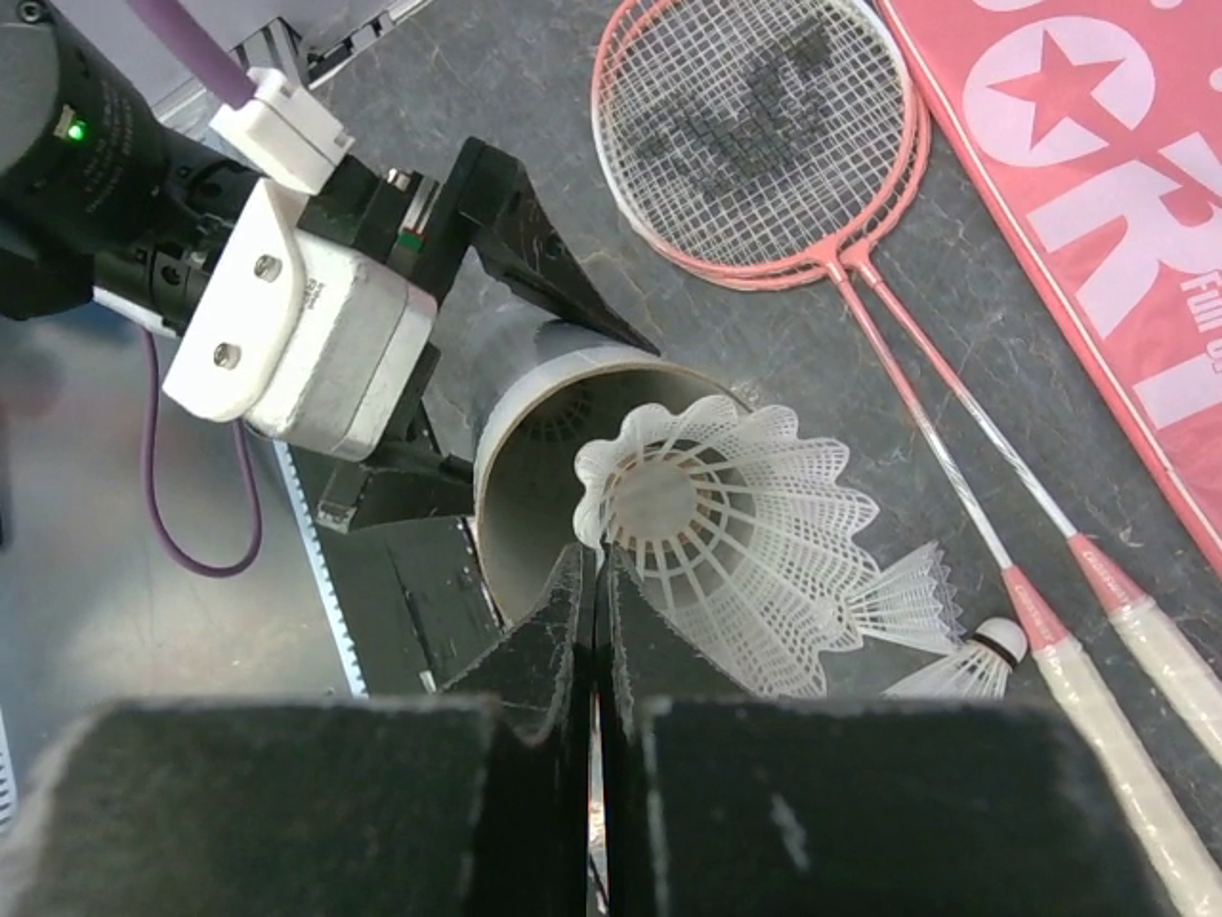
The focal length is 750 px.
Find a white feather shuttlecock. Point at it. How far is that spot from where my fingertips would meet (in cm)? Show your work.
Where the fingertips would meet: pixel (597, 564), depth: about 14.9 cm
White feather shuttlecock: pixel (905, 610), depth: about 40.0 cm
Ahead = object depth - fingertip depth = 40.0 - 14.9 = 25.1 cm
Right of the fingertips: about 16.3 cm
Down from the fingertips: about 6.0 cm
Total distance = sqrt(ahead^2 + right^2 + down^2) = sqrt(25.1^2 + 16.3^2 + 6.0^2) = 30.5 cm
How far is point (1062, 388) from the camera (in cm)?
43.3
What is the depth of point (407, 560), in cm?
54.3
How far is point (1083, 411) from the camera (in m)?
0.428
